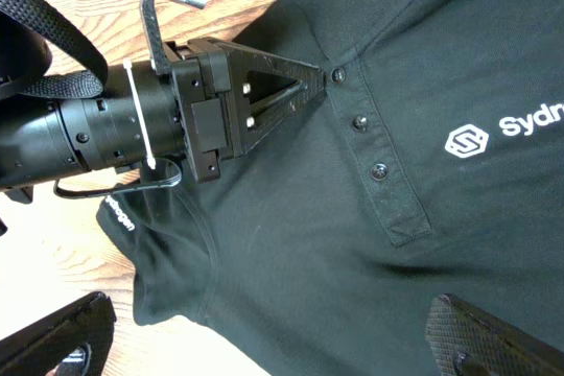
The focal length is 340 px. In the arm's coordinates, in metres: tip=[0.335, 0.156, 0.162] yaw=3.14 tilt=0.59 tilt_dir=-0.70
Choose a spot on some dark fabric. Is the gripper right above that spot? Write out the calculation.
Dark fabric: pixel (302, 254)
Spot straight below the gripper: (377, 223)
Offset right in the image ≈ -0.060 m
Offset up in the image ≈ -0.031 m
Image right, in the arm's axes = (cos(yaw), sin(yaw)) = (cos(3.14), sin(3.14)) = (-1.000, 0.002)
Image up, in the arm's axes = (-sin(yaw), cos(yaw)) = (-0.002, -1.000)
Move = offset right · image right + offset up · image up = -0.060 · (-1.000, 0.002) + (-0.031) · (-0.002, -1.000) = (0.060, 0.031) m
Goal = tip + move = (0.335, 0.156) + (0.060, 0.031) = (0.395, 0.187) m
Length of the move = √(0.060² + 0.031²) = 0.068 m
Lined up (within 0.02 m)? 0.068 ≥ 0.02, so no
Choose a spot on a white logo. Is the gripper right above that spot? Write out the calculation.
White logo: pixel (467, 140)
Spot straight below the gripper: (377, 223)
Offset right in the image ≈ 0.054 m
Offset up in the image ≈ 0.058 m
Image right, in the arm's axes = (cos(yaw), sin(yaw)) = (cos(3.14), sin(3.14)) = (-1.000, 0.002)
Image up, in the arm's axes = (-sin(yaw), cos(yaw)) = (-0.002, -1.000)
Move = offset right · image right + offset up · image up = 0.054 · (-1.000, 0.002) + 0.058 · (-0.002, -1.000) = (-0.054, -0.058) m
Goal = tip + move = (0.335, 0.156) + (-0.054, -0.058) = (0.281, 0.098) m
Length of the move = √((-0.054)² + (-0.058)²) = 0.079 m
Lined up (within 0.02 m)? 0.079 ≥ 0.02, so no
